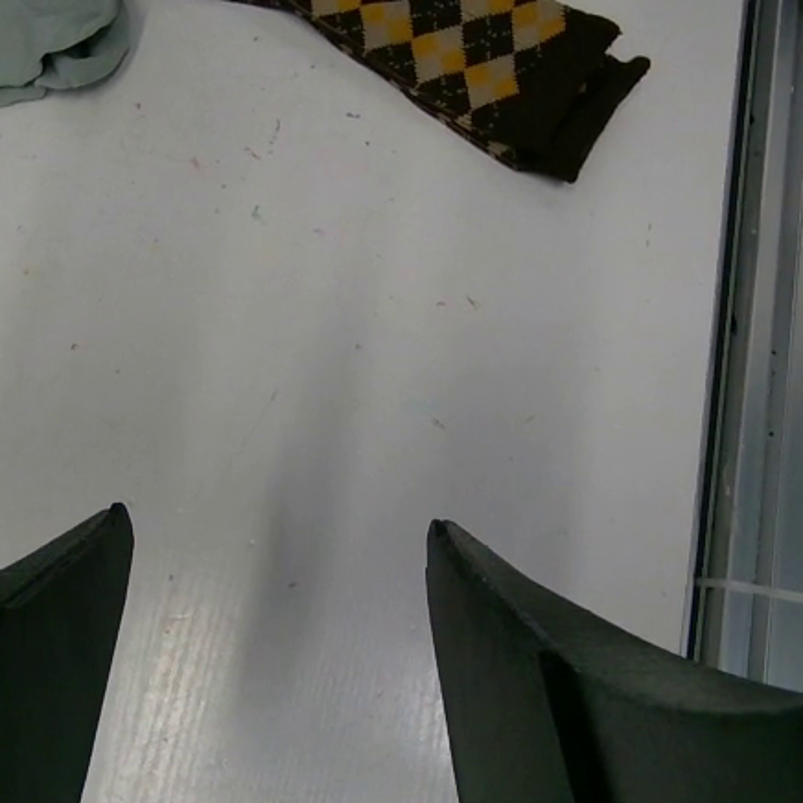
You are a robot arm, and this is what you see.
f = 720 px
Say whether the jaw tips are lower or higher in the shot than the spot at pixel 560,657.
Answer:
Higher
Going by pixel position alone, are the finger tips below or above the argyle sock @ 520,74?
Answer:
Below
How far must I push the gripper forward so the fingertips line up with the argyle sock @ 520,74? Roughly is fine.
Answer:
About 268 millimetres
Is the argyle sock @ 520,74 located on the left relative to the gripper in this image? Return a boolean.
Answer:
False
